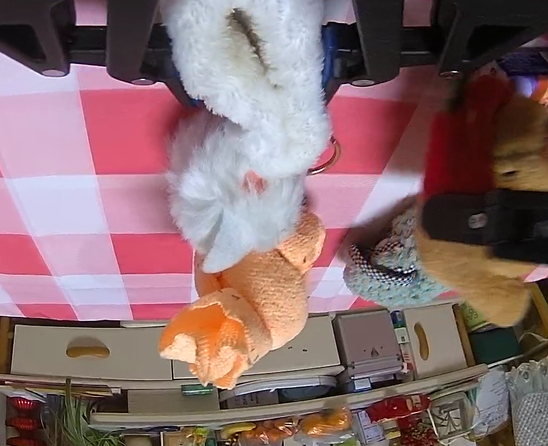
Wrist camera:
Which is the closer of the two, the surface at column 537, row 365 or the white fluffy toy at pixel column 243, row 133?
white fluffy toy at pixel column 243, row 133

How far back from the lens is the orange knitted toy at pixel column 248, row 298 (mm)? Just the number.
182

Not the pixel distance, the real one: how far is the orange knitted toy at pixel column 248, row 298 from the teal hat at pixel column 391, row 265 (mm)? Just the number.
106

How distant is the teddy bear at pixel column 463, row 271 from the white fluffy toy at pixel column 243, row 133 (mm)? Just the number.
98

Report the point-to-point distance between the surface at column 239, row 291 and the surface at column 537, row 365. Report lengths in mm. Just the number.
1625

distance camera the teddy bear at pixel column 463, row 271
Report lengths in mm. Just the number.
146

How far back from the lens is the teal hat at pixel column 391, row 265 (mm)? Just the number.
246

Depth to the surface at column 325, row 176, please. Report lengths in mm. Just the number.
220

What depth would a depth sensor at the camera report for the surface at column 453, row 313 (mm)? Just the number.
1449

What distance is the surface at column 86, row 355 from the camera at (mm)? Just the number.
1079

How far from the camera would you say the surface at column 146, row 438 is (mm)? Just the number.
1104

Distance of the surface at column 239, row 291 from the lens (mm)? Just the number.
182

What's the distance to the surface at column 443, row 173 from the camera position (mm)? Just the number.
137

